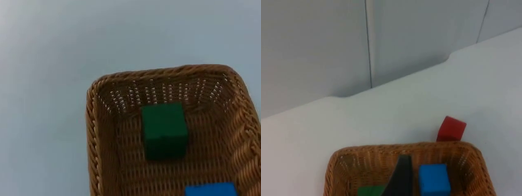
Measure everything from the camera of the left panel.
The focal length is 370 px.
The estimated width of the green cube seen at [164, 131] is 2.0 inches.
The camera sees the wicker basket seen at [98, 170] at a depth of 15.9 inches.
